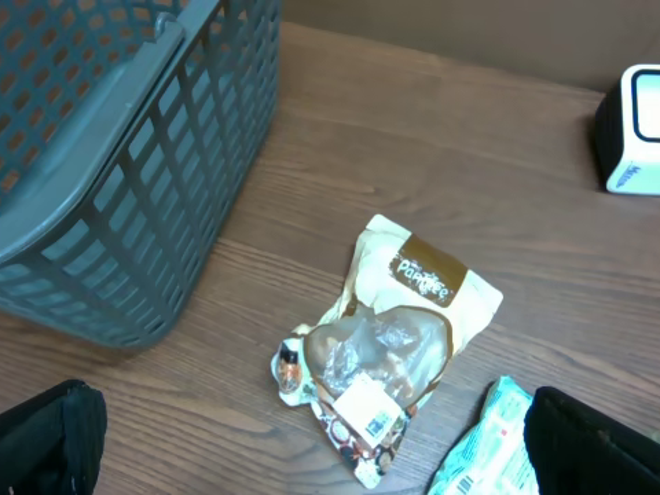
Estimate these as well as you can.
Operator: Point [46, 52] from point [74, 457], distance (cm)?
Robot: 52.8
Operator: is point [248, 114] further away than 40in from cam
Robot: No
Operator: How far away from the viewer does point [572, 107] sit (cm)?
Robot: 59.4
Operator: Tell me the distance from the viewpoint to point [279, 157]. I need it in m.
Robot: 0.544
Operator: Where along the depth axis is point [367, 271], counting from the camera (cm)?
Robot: 44.0
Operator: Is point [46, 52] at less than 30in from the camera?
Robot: Yes
